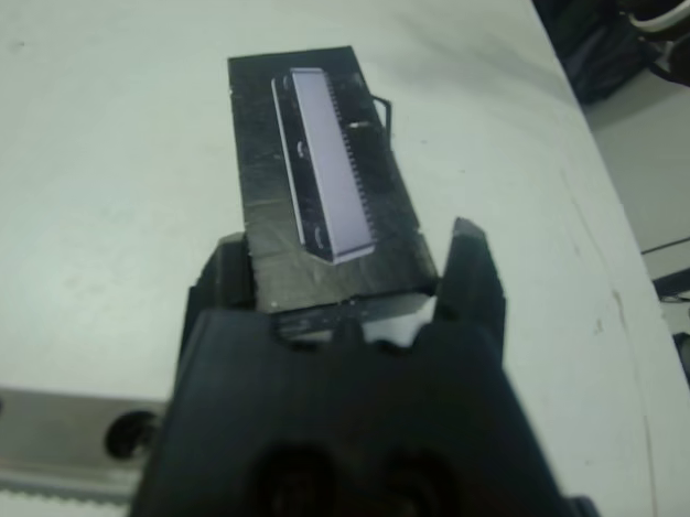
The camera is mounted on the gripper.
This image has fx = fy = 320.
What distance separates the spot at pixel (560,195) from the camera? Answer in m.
0.239
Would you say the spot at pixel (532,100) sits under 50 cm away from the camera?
yes
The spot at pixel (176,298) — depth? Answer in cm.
11.8
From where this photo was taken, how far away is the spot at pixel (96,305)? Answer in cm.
10.8
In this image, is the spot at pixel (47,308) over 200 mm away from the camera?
no
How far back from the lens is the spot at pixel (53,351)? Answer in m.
0.097
